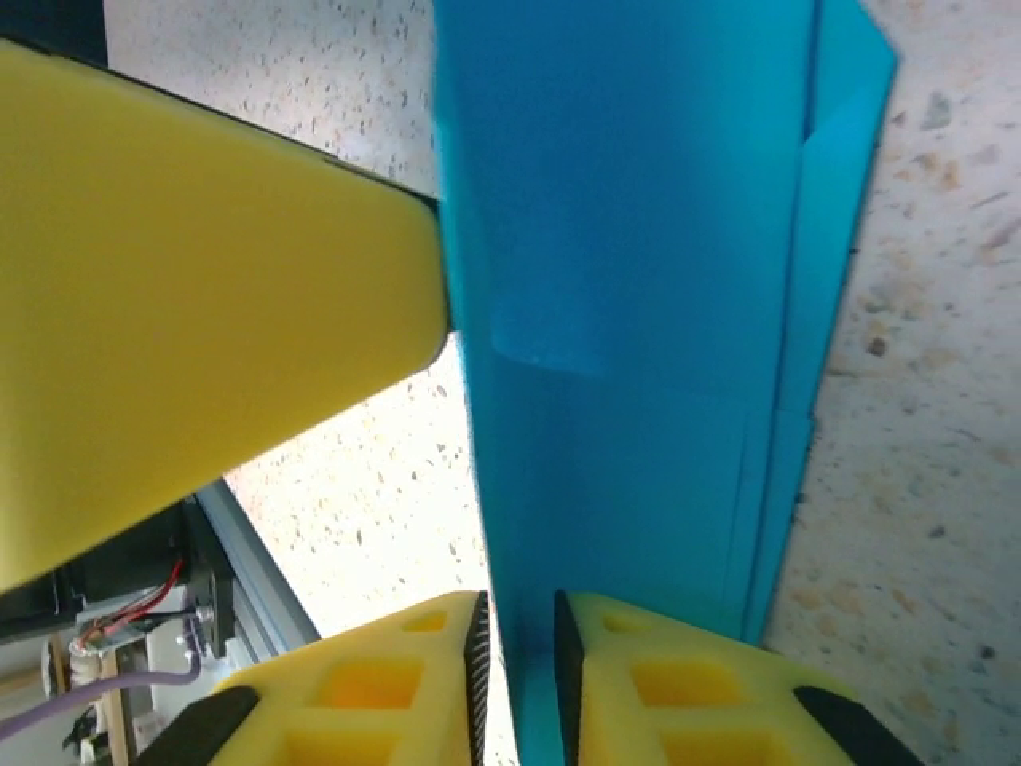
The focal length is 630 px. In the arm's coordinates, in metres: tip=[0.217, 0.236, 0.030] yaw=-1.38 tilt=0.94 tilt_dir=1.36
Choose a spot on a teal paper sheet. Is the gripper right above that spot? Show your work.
Teal paper sheet: at (650, 208)
Where the gripper would land: (599, 589)
Error right in the image ≈ 0.007 m
Error up in the image ≈ 0.061 m
Image right, in the arm's axes = (cos(yaw), sin(yaw)) = (cos(-1.38), sin(-1.38)) = (0.190, -0.982)
Image up, in the arm's axes = (-sin(yaw), cos(yaw)) = (0.982, 0.190)
Move = error right * image right + error up * image up = 0.007 * (0.190, -0.982) + 0.061 * (0.982, 0.190) = (0.061, 0.005) m
Target = tip + move = (0.217, 0.236) + (0.061, 0.005) = (0.278, 0.241) m
Length of the move = sqrt(0.061^2 + 0.005^2) = 0.061 m
Lined up (within 0.02 m)? 0.061 >= 0.02, so no
